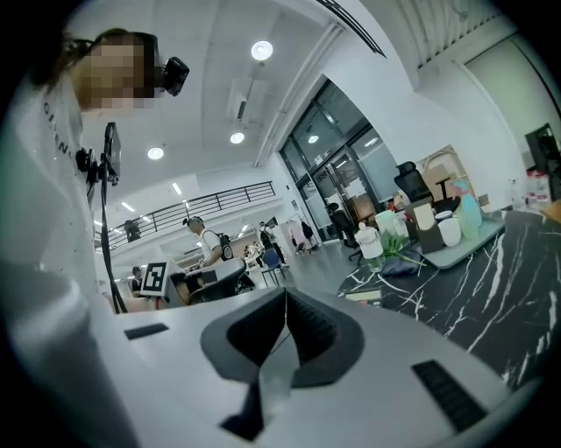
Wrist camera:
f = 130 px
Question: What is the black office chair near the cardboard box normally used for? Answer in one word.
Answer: Sitting

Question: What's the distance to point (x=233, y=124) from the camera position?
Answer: 3.9 metres

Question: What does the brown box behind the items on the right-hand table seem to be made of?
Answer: Cardboard

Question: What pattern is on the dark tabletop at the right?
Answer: White marble-like veins

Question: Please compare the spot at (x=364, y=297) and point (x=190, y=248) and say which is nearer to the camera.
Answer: the spot at (x=364, y=297)

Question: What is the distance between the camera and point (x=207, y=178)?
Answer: 4.7 metres

